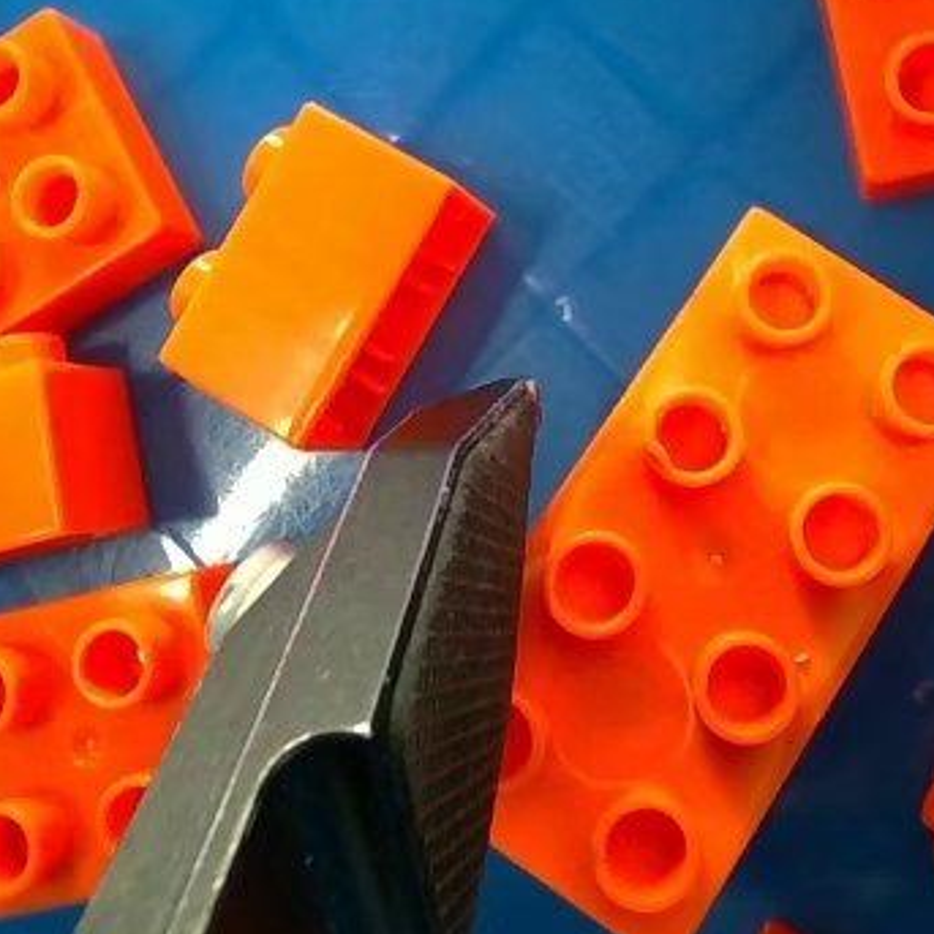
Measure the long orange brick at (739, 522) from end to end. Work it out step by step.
Real span: about 6.2 cm
Edges: (530, 870), (882, 287)
Span in the image = sqrt((882 - 530)^2 + (870 - 287)^2) = 681 px
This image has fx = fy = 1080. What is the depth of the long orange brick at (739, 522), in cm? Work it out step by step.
Depth = focal length * real span / span in the image = 1080 * 6.2 / 681 = 9.8 cm
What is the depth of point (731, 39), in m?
0.13
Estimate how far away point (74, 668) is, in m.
0.11
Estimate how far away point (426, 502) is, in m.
0.07
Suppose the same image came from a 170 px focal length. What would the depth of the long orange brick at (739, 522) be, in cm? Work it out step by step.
Depth = focal length * real span / span in the image = 170 * 6.2 / 681 = 1.5 cm
